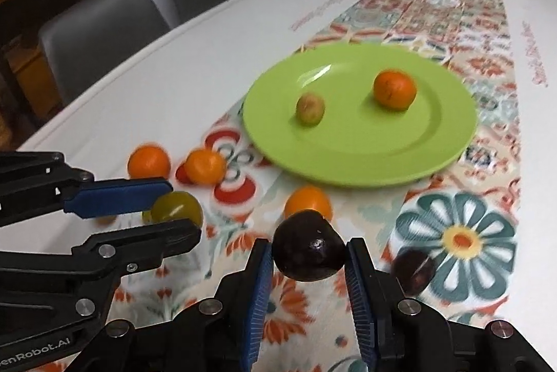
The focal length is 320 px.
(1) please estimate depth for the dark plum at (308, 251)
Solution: 4.4 in
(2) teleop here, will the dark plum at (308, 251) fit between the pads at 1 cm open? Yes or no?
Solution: no
